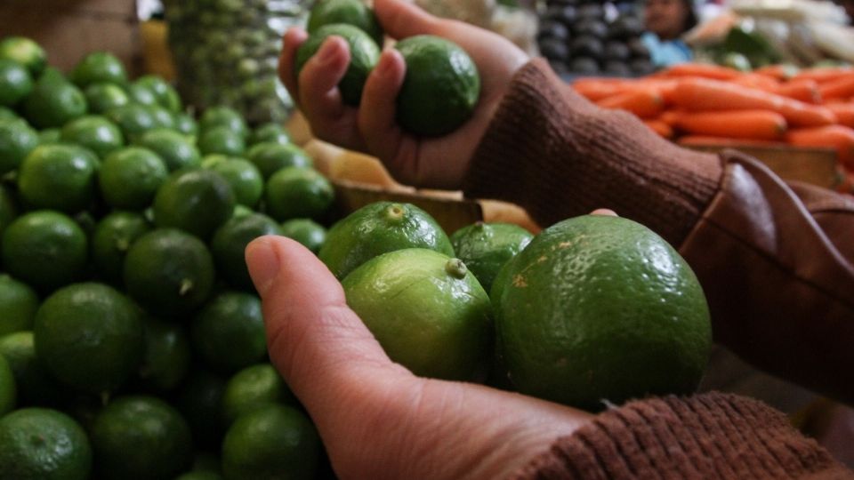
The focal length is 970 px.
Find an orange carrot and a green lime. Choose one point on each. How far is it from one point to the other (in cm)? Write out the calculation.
Orange carrot: at (734, 124), depth ≈ 91.0 cm
Green lime: at (601, 315), depth ≈ 25.9 cm
Difference in the image plane ≈ 27.2 cm
Depth difference = 91.0 - 25.9 = 65.1 cm
Straight-line distance = sqrt(difference in the image plane^2 + depth difference^2) = sqrt(27.2^2 + 65.1^2) = 70.6 cm
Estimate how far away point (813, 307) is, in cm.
46.0
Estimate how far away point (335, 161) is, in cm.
75.4
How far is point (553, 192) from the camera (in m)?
0.52
